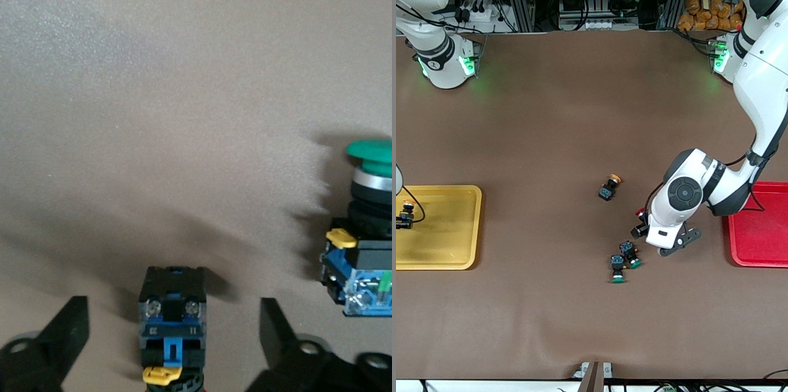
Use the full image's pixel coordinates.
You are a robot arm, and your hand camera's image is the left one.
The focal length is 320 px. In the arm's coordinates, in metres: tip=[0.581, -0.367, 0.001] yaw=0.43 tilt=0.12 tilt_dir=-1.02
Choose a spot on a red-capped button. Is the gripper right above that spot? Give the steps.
Red-capped button: pixel (172, 326)
Where the gripper would land: (174, 318)
Error right in the picture ≈ 0.001 m
Error up in the picture ≈ 0.013 m (measured in the arm's xy plane; from this camera angle, the point appears below the landing spot)
Picture right, in the arm's axes = (cos(yaw), sin(yaw)) = (cos(0.43), sin(0.43)) = (0.909, 0.417)
Picture up, in the arm's axes = (-sin(yaw), cos(yaw)) = (-0.417, 0.909)
Move = error right * picture right + error up * picture up = 0.001 * (0.909, 0.417) + 0.013 * (-0.417, 0.909) = (-0.005, 0.012) m
Goal = tip + move = (0.581, -0.367) + (-0.005, 0.012) = (0.576, -0.355) m
Length of the move = sqrt((-0.005)^2 + 0.012^2) = 0.013 m
Lined up (within 0.02 m)? 0.013 < 0.02, so yes
